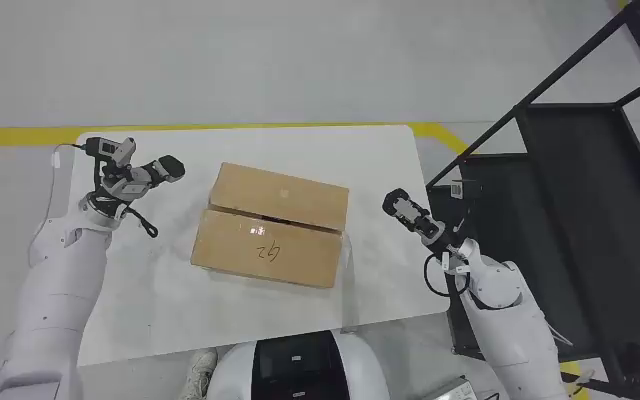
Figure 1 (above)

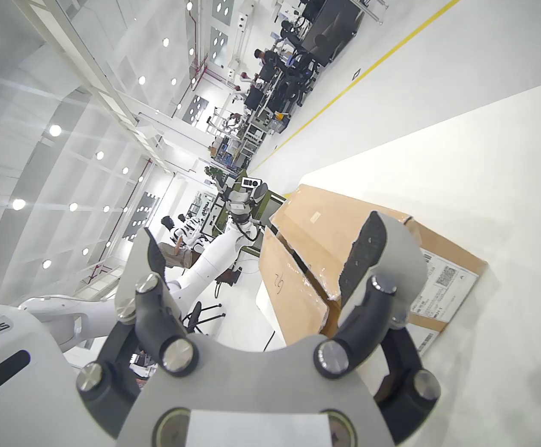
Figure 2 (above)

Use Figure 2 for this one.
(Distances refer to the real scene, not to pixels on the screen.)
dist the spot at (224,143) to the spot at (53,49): 3.87 meters
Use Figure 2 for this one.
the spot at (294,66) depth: 3.99 meters
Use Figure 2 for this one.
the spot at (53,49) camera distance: 2.79 meters
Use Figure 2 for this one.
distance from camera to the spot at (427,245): 0.22 meters
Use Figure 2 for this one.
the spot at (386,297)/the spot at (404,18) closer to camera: the spot at (386,297)
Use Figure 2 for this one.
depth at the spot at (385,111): 1.72 meters
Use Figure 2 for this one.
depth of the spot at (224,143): 5.80 meters
